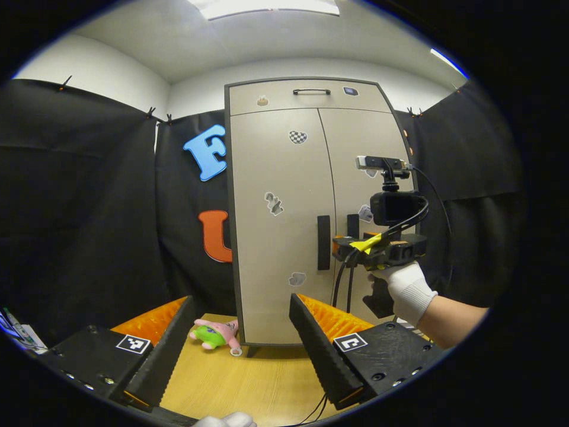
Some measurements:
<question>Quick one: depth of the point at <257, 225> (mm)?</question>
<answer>482 millimetres.</answer>
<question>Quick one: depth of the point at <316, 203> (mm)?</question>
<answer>485 millimetres.</answer>
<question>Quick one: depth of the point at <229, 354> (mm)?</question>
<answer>526 millimetres.</answer>
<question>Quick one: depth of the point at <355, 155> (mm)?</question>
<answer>486 millimetres.</answer>
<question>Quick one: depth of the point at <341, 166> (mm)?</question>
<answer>486 millimetres.</answer>
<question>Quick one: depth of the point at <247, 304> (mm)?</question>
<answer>493 millimetres.</answer>
